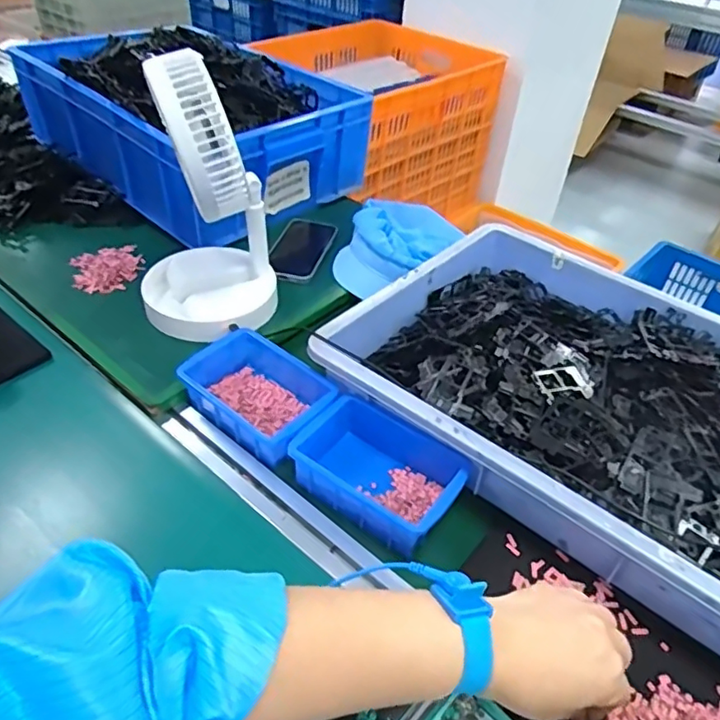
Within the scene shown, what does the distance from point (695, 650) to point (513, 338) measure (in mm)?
315

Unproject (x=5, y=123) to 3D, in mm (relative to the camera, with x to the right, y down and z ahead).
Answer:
(-572, -382, 947)

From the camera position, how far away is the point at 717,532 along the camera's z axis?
0.474 metres

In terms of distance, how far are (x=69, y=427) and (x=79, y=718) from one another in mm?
512

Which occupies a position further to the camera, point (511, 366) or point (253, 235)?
point (253, 235)

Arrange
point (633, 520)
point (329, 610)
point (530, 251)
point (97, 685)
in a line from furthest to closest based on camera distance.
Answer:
1. point (530, 251)
2. point (633, 520)
3. point (329, 610)
4. point (97, 685)

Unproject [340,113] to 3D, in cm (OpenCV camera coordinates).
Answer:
(-2.7, -34.1, 81.1)

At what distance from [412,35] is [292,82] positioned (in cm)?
74.7

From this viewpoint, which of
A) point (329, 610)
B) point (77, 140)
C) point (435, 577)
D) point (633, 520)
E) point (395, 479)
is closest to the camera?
point (329, 610)

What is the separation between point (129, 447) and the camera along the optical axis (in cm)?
71.7

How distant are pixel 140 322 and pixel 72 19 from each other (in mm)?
1932

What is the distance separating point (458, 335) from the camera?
2.093ft

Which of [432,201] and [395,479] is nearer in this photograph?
[395,479]

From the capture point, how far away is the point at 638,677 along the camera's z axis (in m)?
0.435

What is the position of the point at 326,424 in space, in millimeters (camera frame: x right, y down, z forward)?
(-32, 62, 567)

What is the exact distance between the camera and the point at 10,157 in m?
0.881

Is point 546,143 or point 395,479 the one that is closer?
point 395,479

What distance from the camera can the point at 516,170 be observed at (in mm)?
1877

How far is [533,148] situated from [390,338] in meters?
1.403

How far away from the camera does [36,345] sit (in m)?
0.628

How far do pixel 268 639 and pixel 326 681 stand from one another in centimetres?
4.8

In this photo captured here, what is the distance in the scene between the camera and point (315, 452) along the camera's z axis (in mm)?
565

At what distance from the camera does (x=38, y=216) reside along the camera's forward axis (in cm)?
81.1
